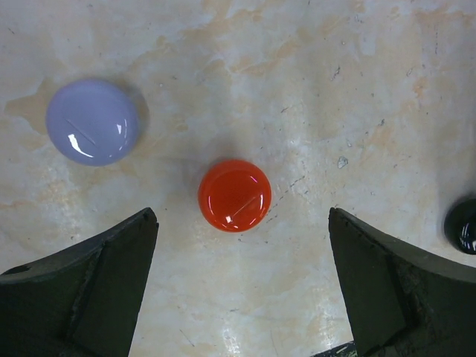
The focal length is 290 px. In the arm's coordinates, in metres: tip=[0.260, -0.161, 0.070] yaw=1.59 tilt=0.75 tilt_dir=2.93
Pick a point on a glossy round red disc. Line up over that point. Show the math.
Glossy round red disc: pixel (235, 189)
Going straight down, the gripper lands at: (232, 200)
Offset right in the image: about 0.002 m
Offset up in the image: about 0.007 m
Image right, in the arm's axes = (cos(yaw), sin(yaw)) = (cos(1.59), sin(1.59)) = (-0.019, 1.000)
Image up, in the arm's axes = (-sin(yaw), cos(yaw)) = (-1.000, -0.019)
Move = offset right * image right + offset up * image up = 0.002 * (-0.019, 1.000) + 0.007 * (-1.000, -0.019) = (-0.007, 0.002) m
Target = tip + move = (0.260, -0.161) + (-0.007, 0.002) = (0.253, -0.159) m
Length of the move = sqrt((-0.007)^2 + 0.002^2) = 0.007 m
Lined up already (within 0.02 m)? 0.007 < 0.02, so yes
